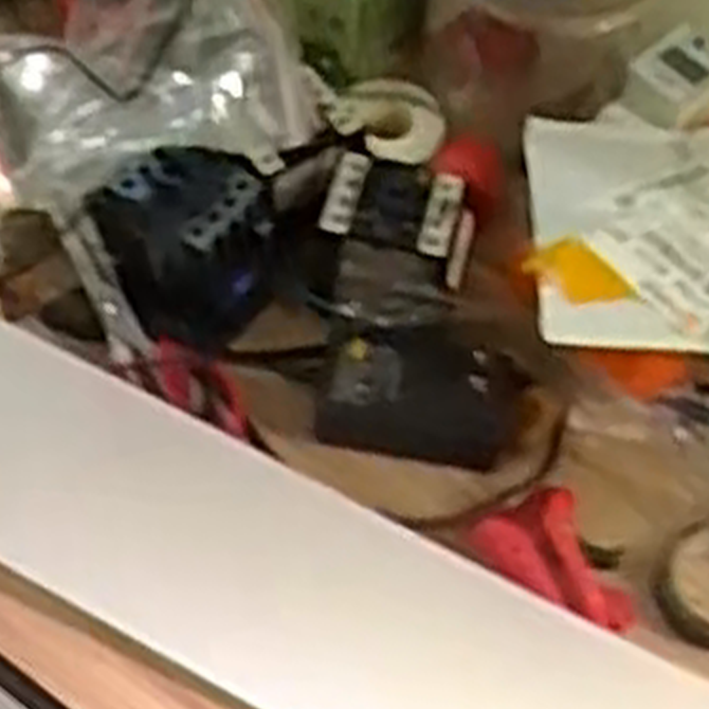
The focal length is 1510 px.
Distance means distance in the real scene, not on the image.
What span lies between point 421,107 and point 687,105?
0.133 m

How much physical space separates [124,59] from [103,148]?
0.272 feet

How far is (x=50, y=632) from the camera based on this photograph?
24.82 inches

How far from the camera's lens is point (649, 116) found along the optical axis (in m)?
0.756

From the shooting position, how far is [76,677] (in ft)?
2.047

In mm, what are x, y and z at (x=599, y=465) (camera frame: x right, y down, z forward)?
(114, 51, 708)

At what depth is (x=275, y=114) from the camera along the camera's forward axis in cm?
70.9

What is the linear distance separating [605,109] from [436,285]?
6.06 inches

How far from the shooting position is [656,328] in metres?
0.652

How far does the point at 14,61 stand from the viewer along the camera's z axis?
2.612ft

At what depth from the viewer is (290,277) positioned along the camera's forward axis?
2.353 ft

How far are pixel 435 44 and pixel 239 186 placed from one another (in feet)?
0.580

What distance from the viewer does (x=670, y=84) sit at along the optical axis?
0.745m

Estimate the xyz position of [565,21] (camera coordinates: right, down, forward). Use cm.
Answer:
(10.1, -15.9, 71.8)

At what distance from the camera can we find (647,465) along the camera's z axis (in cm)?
69.2

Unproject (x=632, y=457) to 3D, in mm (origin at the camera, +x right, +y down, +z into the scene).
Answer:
(127, 47, 699)

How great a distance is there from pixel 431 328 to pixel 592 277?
7.6 cm

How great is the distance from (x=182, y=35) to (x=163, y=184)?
0.288 ft
